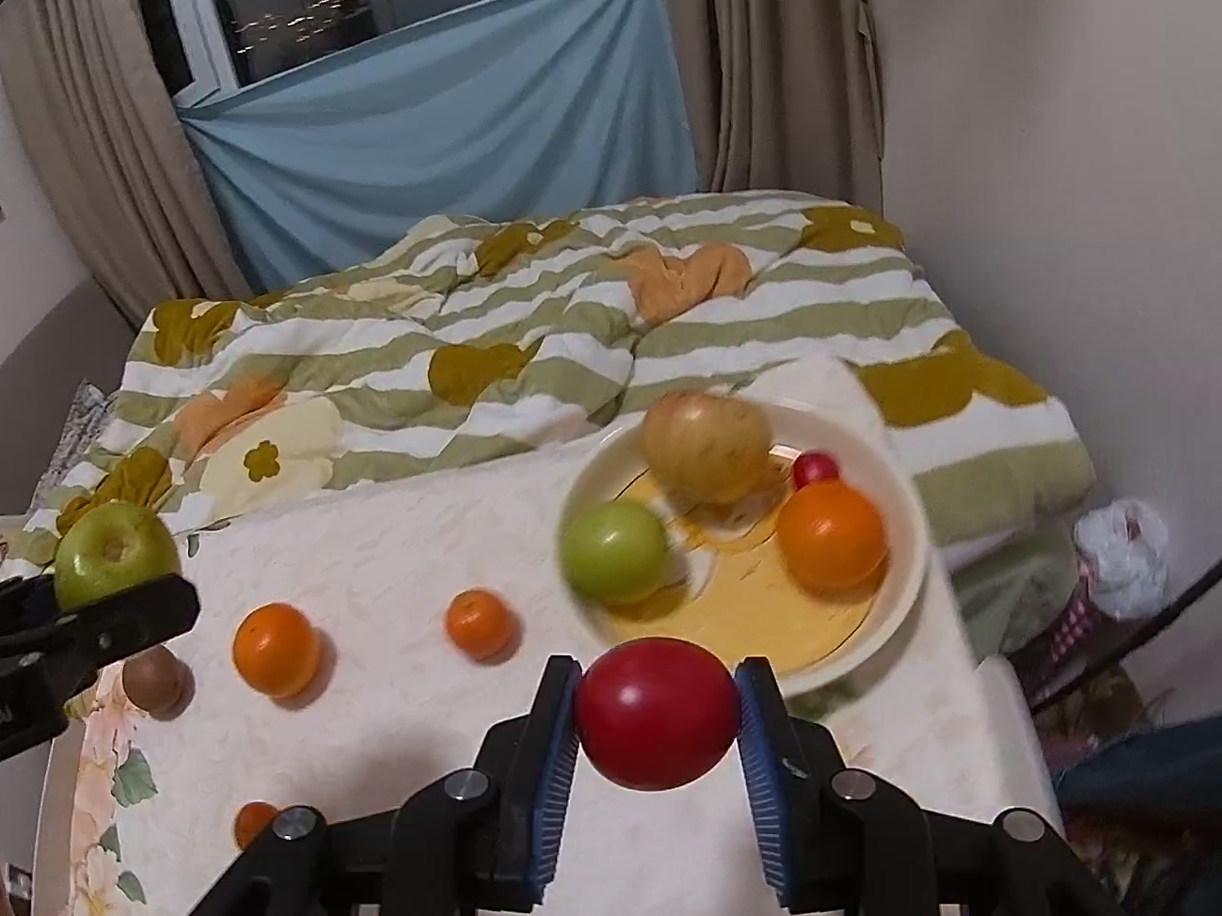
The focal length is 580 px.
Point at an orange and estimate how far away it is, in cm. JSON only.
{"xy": [833, 539], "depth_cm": 26.7}
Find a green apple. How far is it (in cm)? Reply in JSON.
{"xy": [613, 547], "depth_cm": 27.6}
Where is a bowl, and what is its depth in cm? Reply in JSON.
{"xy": [801, 429], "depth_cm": 34.5}
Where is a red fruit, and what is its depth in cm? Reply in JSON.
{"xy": [655, 704], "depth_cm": 10.1}
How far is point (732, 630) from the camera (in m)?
0.289
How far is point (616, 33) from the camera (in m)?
1.003
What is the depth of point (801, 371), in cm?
40.3
